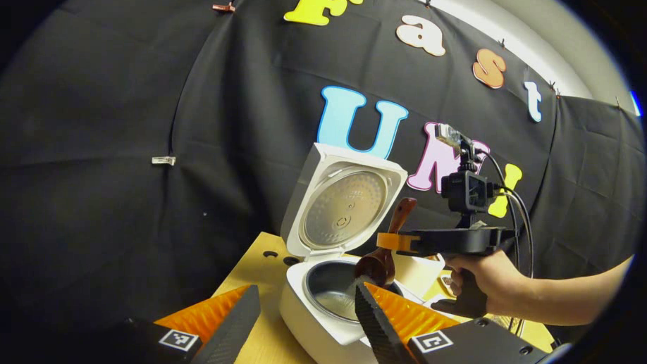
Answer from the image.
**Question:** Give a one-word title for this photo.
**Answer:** Cooking

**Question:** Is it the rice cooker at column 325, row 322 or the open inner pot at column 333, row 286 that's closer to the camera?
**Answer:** the rice cooker

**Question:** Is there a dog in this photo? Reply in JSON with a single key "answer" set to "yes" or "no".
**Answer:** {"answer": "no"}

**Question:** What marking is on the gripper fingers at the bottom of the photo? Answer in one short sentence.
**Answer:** Each finger has a square black-and-white marker on it.

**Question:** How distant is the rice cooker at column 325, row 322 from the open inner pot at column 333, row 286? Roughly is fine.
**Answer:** 194 mm

